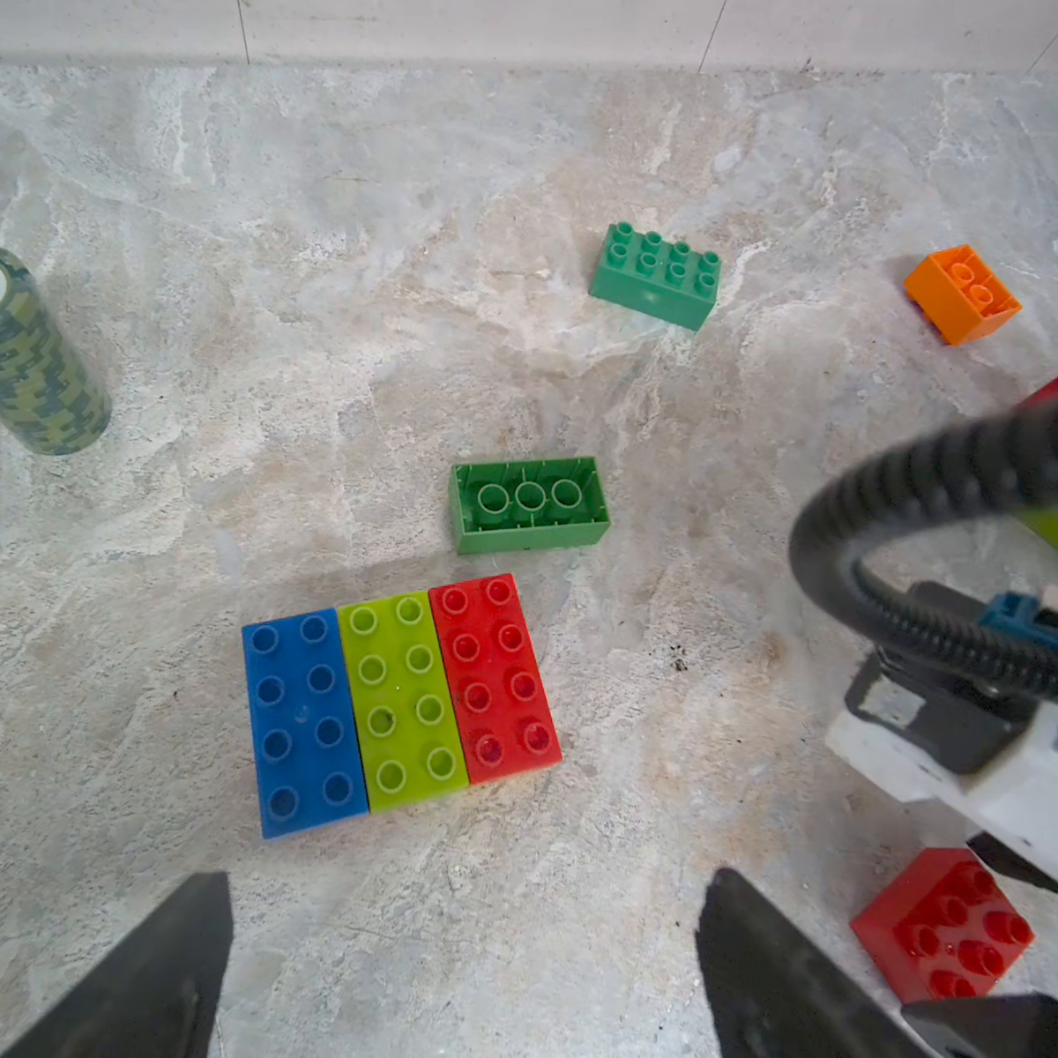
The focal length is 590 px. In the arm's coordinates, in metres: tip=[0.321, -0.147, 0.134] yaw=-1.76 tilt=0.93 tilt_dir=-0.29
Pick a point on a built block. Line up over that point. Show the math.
Built block: pixel (497, 689)
Spot straight below the gripper: (419, 873)
Error right in the image ≈ 0.022 m
Error up in the image ≈ 0.051 m
Image right, in the arm's axes = (cos(yaw), sin(yaw)) = (cos(-1.76), sin(-1.76)) = (-0.188, -0.982)
Image up, in the arm's axes = (-sin(yaw), cos(yaw)) = (0.982, -0.188)
Move = error right × image right + error up × image up = 0.022 × (-0.188, -0.982) + 0.051 × (0.982, -0.188) = (0.046, -0.031) m
New position = tip + move = (0.321, -0.147) + (0.046, -0.031) = (0.367, -0.178) m
Distance to move = √(0.046² + (-0.031)²) = 0.055 m
Lined up before the move (within 0.02 m)? 0.055 ≥ 0.02, so no
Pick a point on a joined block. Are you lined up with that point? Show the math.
Joined block: pixel (409, 733)
Spot straight below the gripper: (419, 873)
Error right in the image ≈ -0.007 m
Error up in the image ≈ 0.037 m
Image right, in the arm's axes = (cos(yaw), sin(yaw)) = (cos(-1.76), sin(-1.76)) = (-0.188, -0.982)
Image up, in the arm's axes = (-sin(yaw), cos(yaw)) = (0.982, -0.188)
Move = error right × image right + error up × image up = -0.007 × (-0.188, -0.982) + 0.037 × (0.982, -0.188) = (0.038, 0.000) m
New position = tip + move = (0.321, -0.147) + (0.038, 0.000) = (0.359, -0.147) m
Distance to move = √(0.038² + 0.000²) = 0.038 m
Lined up (within 0.02 m)? 0.038 ≥ 0.02, so no
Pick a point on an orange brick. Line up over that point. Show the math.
Orange brick: pixel (961, 295)
Spot straight below the gripper: (419, 873)
Error right in the image ≈ 0.284 m
Error up in the image ≈ 0.261 m
Image right, in the arm's axes = (cos(yaw), sin(yaw)) = (cos(-1.76), sin(-1.76)) = (-0.188, -0.982)
Image up, in the arm's axes = (-sin(yaw), cos(yaw)) = (0.982, -0.188)
Move = error right × image right + error up × image up = 0.284 × (-0.188, -0.982) + 0.261 × (0.982, -0.188) = (0.203, -0.328) m
New position = tip + move = (0.321, -0.147) + (0.203, -0.328) = (0.524, -0.475) m
Distance to move = √(0.203² + (-0.328)²) = 0.386 m
Lined up before the move (within 0.02 m)? 0.386 ≥ 0.02, so no
